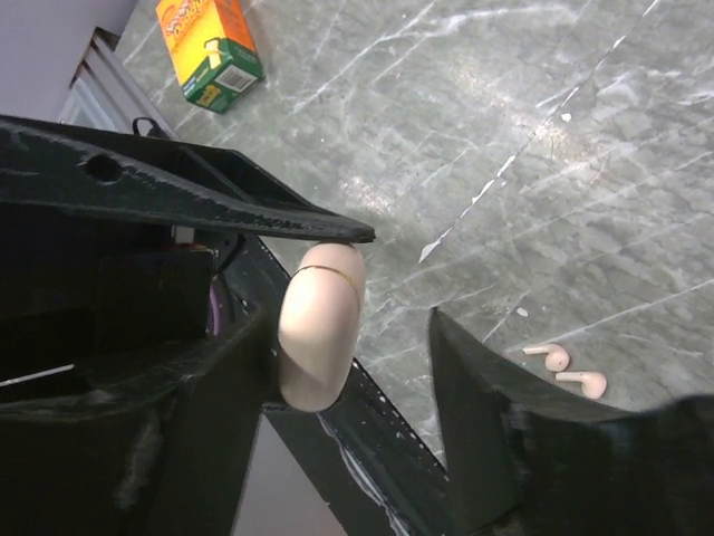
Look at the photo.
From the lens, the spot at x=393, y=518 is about 36.9 centimetres away.
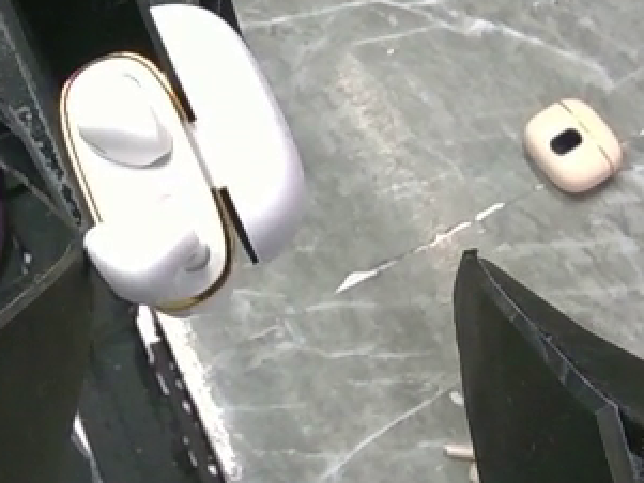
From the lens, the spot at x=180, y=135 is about 15.8 centimetres away.
